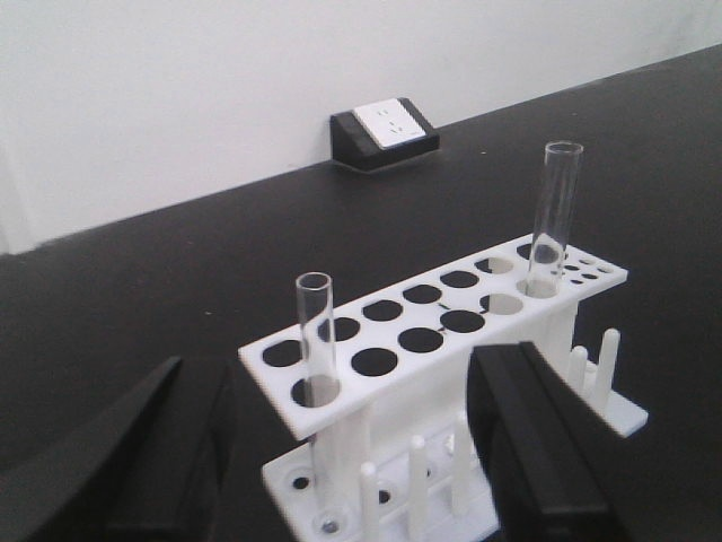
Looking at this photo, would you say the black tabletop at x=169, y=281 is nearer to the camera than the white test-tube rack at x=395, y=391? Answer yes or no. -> no
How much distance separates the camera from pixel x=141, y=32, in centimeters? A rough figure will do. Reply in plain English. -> The z-distance from the camera to pixel x=141, y=32 is 64 centimeters.
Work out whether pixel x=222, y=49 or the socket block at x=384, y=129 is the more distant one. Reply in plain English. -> Comparing pixel x=222, y=49 with the socket block at x=384, y=129, the object at greater depth is the socket block at x=384, y=129.
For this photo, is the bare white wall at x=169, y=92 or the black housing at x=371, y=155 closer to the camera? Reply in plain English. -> Between the bare white wall at x=169, y=92 and the black housing at x=371, y=155, the one closer to the camera is the bare white wall.
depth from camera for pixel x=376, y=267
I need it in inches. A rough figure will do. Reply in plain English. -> In camera coordinates, pixel x=376, y=267 has a depth of 22 inches.
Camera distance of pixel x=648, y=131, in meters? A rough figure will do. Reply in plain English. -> Pixel x=648, y=131 lies at roughly 0.87 meters from the camera.
